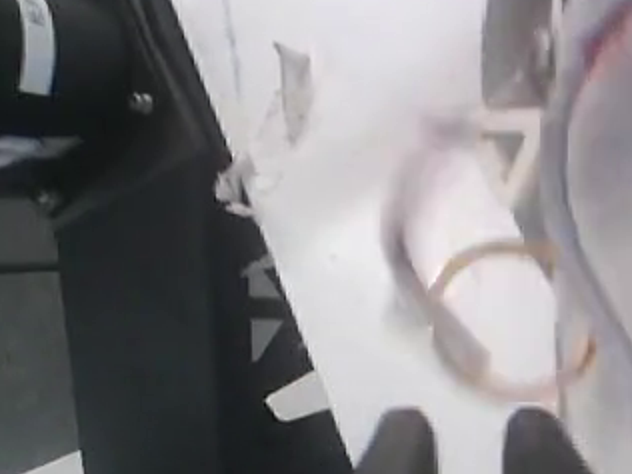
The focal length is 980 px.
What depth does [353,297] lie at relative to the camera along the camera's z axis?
0.349m

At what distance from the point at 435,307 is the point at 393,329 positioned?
0.019m

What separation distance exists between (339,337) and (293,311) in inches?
0.98

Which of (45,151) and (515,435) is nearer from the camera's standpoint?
(515,435)

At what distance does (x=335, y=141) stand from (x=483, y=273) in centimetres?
8.2

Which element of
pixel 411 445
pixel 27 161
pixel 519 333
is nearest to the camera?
pixel 411 445

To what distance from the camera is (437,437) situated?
319mm

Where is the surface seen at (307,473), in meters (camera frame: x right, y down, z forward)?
(-0.003, 0.086, 0.362)

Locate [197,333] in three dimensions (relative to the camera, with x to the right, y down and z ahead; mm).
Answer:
(-47, 39, 405)

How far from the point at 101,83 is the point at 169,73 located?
0.088 ft

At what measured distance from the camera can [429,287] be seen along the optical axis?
1.072 ft

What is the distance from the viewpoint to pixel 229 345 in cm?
39.2

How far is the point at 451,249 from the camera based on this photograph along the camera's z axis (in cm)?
32.2

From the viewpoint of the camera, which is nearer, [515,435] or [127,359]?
[515,435]

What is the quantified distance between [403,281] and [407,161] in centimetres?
4.1

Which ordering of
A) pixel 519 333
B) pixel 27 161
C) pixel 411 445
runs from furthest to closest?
1. pixel 27 161
2. pixel 519 333
3. pixel 411 445

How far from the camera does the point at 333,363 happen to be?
35.2cm

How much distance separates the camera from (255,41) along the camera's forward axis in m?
0.393

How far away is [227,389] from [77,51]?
0.142 meters

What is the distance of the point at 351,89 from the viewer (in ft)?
1.174

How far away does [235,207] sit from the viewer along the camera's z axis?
0.393 meters

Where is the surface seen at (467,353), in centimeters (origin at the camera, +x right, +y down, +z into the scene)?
(4.8, 3.7, 31.4)
